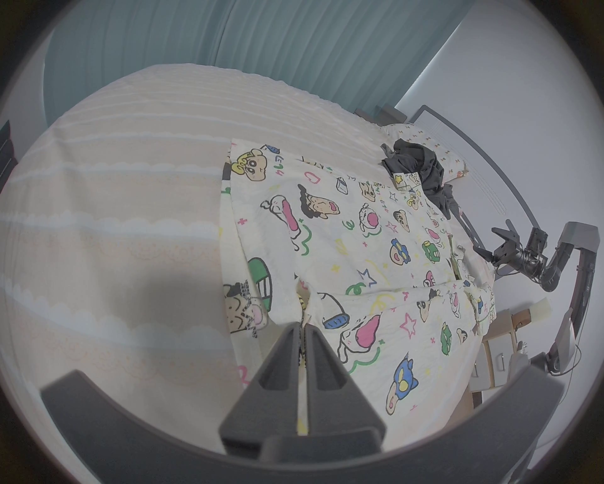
Depth to the point at column 275, row 207, please.
A. 0.140 m B. 0.066 m
A.

the depth at the point at column 200, row 206?
A. 0.176 m B. 0.125 m C. 0.247 m
B.

The point at column 327, row 202 vs the point at column 181, row 239: how much deeper into the scene is the first?
A. 0.023 m B. 0.191 m C. 0.095 m D. 0.047 m
C.

farther from camera: the point at column 163, row 168 or the point at column 257, row 117?
A. the point at column 163, row 168 B. the point at column 257, row 117
B.

